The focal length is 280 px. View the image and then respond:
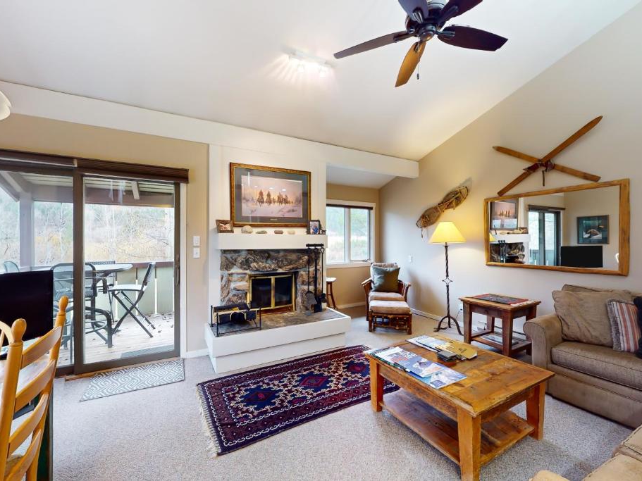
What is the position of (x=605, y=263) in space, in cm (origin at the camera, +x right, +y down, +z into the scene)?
(289, 24, 299)

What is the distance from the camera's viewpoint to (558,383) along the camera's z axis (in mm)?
2439

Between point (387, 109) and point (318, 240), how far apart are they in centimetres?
191

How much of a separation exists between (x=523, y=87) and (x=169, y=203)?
4.54 m

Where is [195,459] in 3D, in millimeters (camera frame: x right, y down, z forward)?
(-798, 1387, 1733)

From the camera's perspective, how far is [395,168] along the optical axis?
4742 mm

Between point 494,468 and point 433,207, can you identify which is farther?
point 433,207

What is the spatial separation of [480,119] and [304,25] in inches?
115

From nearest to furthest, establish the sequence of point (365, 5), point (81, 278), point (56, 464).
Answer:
point (56, 464)
point (365, 5)
point (81, 278)

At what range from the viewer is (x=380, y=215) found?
19.1 feet

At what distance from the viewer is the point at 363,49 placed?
2012 millimetres

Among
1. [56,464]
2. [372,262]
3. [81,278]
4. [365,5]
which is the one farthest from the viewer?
[372,262]

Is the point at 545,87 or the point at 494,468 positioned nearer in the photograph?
the point at 494,468

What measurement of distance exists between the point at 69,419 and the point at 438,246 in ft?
15.8

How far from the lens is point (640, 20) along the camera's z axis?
9.16 ft

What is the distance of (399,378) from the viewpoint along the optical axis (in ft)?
6.57

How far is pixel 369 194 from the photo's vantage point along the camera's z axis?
18.9 ft

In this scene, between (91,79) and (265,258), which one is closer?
(91,79)

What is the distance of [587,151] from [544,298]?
66.4 inches

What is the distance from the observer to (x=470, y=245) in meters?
4.22

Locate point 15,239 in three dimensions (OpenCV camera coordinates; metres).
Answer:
(-2.90, -0.01, 2.51)

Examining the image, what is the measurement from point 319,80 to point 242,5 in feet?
3.38

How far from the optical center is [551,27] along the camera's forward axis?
2.90 metres
